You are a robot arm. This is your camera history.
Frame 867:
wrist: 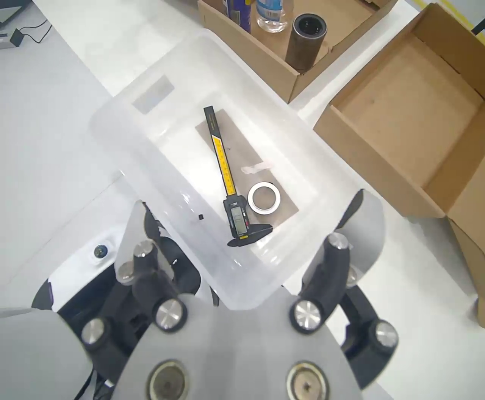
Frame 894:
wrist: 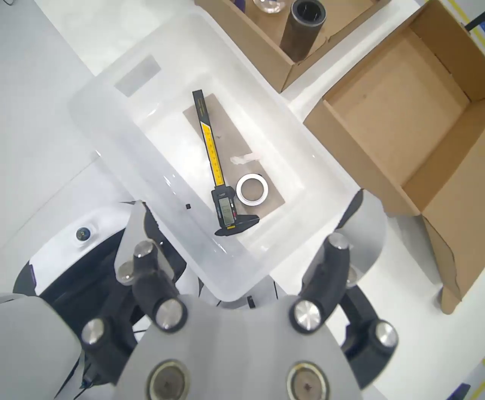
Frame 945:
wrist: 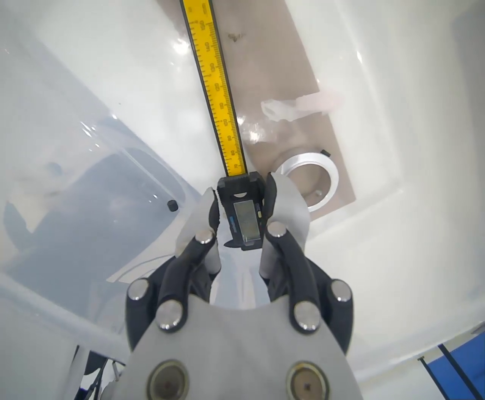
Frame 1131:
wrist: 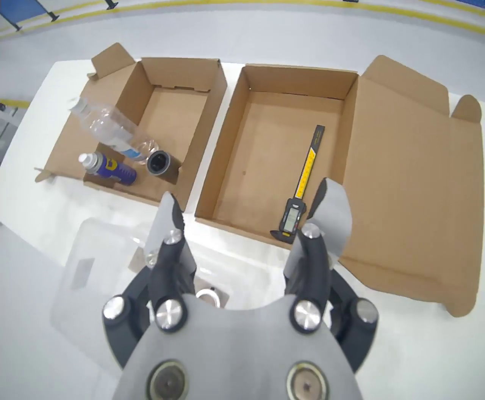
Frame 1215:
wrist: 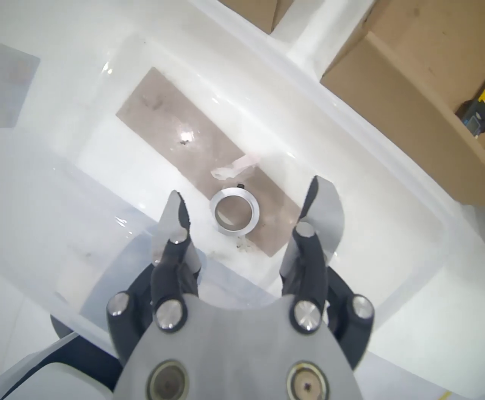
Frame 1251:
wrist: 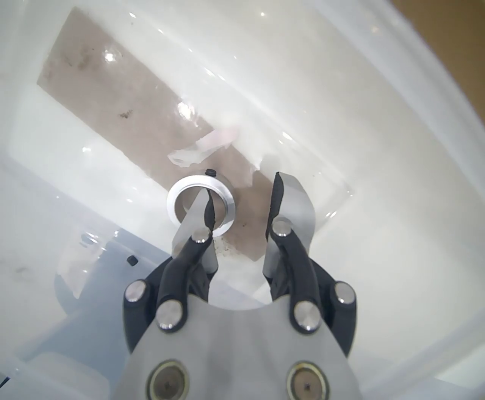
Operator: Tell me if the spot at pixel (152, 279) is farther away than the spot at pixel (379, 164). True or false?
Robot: False.
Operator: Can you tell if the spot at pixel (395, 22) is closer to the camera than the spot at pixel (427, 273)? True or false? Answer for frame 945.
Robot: True.
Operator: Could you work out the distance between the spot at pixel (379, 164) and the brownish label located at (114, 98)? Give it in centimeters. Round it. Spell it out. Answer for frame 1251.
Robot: Nineteen centimetres.
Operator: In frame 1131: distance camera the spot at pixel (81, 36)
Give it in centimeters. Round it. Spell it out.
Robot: Two hundred fourteen centimetres.
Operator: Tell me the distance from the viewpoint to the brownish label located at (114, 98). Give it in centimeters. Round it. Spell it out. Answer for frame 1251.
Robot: Twelve centimetres.
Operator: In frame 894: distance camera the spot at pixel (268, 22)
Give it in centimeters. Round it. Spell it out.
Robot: Thirty centimetres.
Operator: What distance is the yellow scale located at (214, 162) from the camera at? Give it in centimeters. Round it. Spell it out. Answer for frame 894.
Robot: Twenty-eight centimetres.
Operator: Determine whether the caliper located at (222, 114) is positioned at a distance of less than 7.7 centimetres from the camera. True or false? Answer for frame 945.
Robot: False.
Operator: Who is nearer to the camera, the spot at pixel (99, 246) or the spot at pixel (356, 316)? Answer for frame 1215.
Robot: The spot at pixel (356, 316).
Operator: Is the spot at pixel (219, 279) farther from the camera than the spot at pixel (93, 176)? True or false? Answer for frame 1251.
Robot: True.
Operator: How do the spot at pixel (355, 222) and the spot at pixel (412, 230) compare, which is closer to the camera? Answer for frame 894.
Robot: The spot at pixel (355, 222).
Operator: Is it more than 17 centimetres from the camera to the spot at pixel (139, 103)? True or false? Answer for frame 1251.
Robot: False.
